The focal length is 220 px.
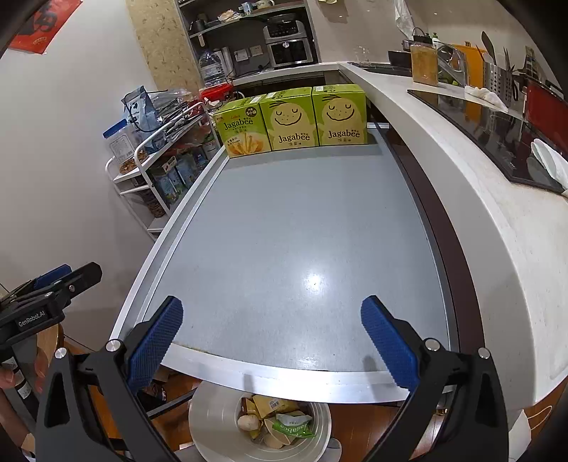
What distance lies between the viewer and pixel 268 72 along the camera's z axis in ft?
3.48

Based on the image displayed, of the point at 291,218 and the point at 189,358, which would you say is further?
the point at 291,218

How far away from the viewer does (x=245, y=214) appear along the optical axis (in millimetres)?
326

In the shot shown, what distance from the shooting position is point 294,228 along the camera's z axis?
28.2 cm

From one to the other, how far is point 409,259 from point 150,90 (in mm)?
1111

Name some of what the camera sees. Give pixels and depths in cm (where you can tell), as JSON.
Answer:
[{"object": "crumpled green snack wrapper", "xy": [292, 428]}, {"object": "round white plastic bin", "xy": [216, 416], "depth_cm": 37.0}]

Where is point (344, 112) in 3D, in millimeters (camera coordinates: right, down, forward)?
(136, -242, 352)

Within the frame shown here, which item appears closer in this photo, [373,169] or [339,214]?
[339,214]

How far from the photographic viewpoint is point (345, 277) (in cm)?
21.7

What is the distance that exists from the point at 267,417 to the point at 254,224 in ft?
1.57

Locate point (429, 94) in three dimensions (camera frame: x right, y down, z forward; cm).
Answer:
(27.8, -25.8, 24.9)

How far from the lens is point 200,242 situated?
12.15 inches

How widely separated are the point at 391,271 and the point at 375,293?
33mm

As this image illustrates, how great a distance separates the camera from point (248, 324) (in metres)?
0.21

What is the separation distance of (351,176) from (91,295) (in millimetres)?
822

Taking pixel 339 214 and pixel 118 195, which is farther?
pixel 118 195

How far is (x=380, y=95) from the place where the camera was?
289 mm

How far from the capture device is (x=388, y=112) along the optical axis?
0.889 feet
